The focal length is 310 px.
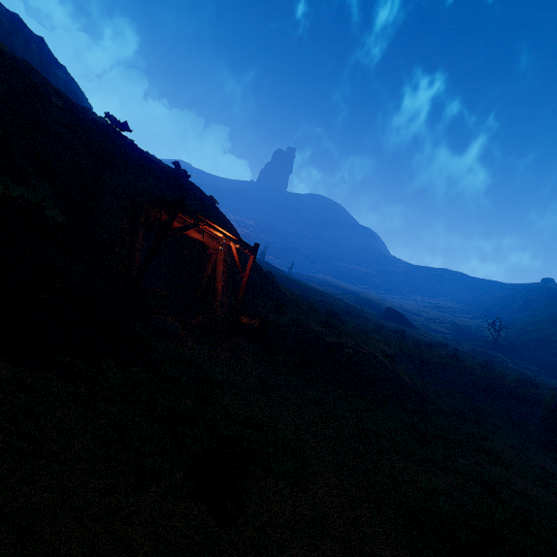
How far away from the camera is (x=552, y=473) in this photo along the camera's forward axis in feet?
34.4

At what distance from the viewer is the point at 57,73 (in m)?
38.1

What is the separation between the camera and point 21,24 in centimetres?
3316

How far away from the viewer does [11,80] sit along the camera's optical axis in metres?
11.6

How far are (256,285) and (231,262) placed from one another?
2.29m

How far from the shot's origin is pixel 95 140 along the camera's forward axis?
12.8 metres

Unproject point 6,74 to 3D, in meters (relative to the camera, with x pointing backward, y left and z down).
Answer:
(-11.54, 9.78, -7.35)

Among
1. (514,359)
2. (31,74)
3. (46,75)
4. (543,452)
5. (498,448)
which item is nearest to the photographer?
(498,448)

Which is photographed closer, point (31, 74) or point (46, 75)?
point (31, 74)

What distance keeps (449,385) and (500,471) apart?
48.6 ft

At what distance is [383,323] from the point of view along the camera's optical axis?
41.4 m

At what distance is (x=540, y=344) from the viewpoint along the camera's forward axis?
5050 centimetres

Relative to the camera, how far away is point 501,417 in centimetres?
1987

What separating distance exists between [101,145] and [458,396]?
82.8 ft

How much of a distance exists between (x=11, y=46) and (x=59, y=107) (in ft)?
95.7

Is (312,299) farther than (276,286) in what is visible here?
Yes

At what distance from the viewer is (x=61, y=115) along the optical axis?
1230cm

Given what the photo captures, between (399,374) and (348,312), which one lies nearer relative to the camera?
(399,374)

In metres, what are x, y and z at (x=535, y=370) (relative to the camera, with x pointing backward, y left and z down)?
(-44.50, -37.90, 13.53)

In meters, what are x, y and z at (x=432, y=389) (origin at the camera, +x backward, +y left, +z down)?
(-20.32, -10.24, 7.39)

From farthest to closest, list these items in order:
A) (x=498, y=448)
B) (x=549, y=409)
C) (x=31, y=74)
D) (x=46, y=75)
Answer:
1. (x=46, y=75)
2. (x=549, y=409)
3. (x=31, y=74)
4. (x=498, y=448)

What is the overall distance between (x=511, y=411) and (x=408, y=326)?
1406 inches

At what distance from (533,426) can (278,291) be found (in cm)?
1903
